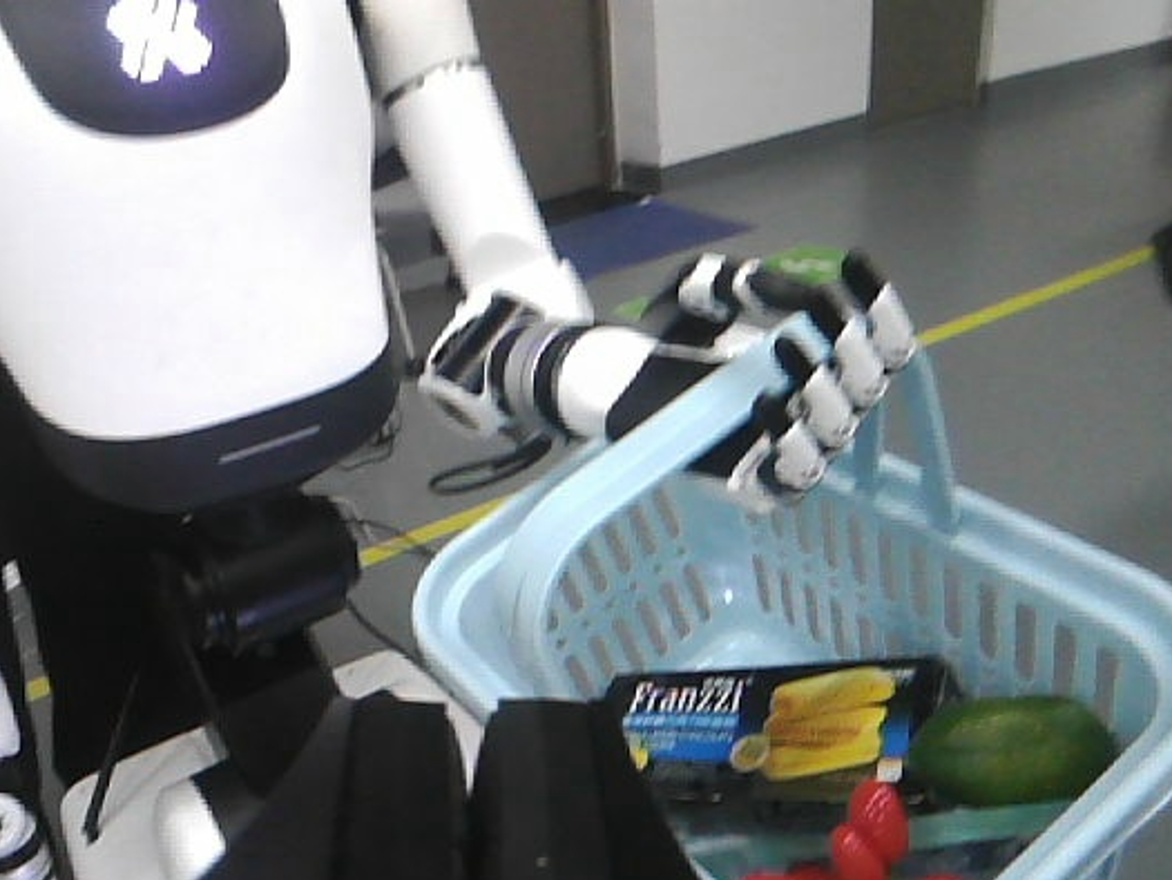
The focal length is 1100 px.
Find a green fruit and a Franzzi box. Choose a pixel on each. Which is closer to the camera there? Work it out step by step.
Green fruit: at (1010, 749), depth ≈ 46.7 cm
Franzzi box: at (777, 720), depth ≈ 54.2 cm
Depths: 46.7 < 54.2
Closer to the camera: green fruit
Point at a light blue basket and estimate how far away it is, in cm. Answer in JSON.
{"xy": [1034, 586], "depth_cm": 46.6}
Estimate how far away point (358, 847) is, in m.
0.091
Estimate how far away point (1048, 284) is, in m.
3.041
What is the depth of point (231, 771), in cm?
104.0
